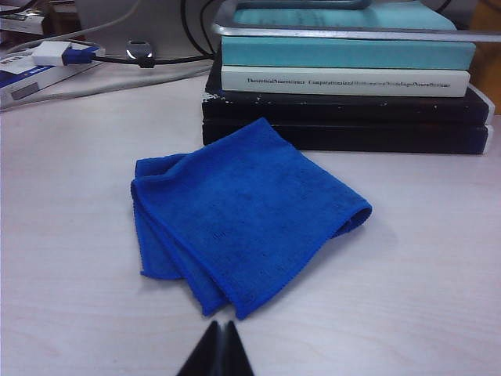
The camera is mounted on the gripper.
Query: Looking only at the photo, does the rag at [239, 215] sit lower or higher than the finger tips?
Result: Higher
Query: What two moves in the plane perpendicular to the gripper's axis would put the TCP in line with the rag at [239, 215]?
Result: Left by 0.6 cm; down by 8.2 cm
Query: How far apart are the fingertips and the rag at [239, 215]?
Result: Roughly 18.1 cm
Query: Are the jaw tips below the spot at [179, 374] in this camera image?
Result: No
